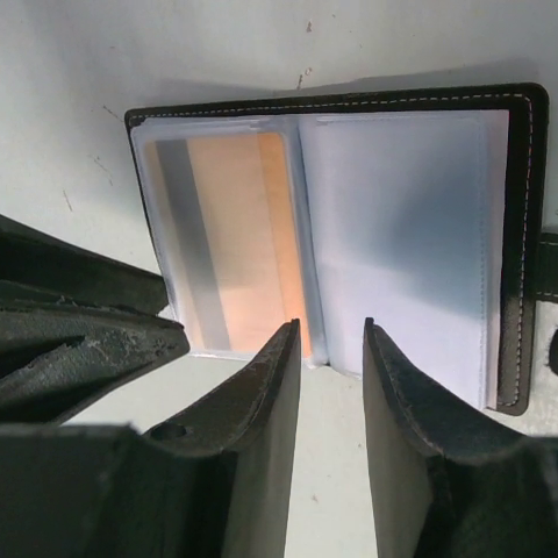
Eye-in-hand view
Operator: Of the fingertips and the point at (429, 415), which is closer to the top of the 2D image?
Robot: the fingertips
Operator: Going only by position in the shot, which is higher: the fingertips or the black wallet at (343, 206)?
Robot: the black wallet at (343, 206)
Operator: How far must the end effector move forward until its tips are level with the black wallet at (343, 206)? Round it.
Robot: approx. 4 cm
